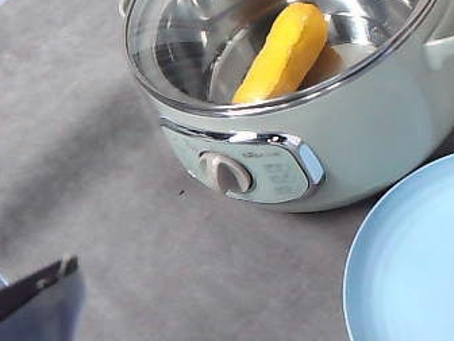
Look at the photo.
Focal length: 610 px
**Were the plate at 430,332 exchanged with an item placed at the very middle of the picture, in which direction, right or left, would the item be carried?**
Right

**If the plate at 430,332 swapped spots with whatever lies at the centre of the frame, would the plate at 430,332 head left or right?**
Left

